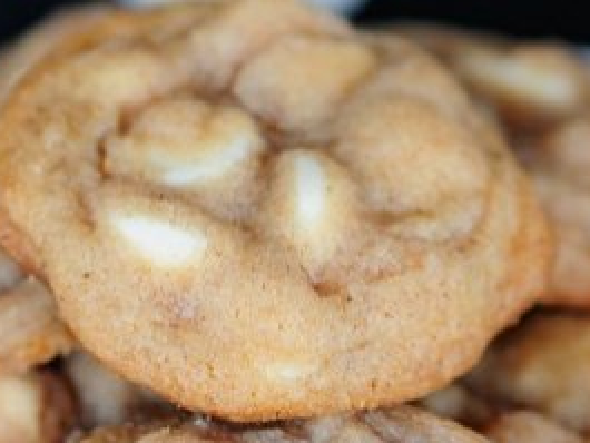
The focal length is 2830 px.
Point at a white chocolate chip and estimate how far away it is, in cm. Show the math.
Location: (185, 143)
Opposite edges: (107, 154), (259, 134)
Span in pixels = √((259 − 107)² + (154 − 134)²) = 153 px
Real span ≈ 1.7 cm
Distance from the camera = focal length × real span / span in pixels = 2830 × 1.7 / 153 = 31.4 cm
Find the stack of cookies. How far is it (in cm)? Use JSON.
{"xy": [259, 430], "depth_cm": 31.5}
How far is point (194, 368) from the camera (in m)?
0.306
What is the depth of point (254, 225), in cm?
31.3
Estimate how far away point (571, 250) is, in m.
0.344
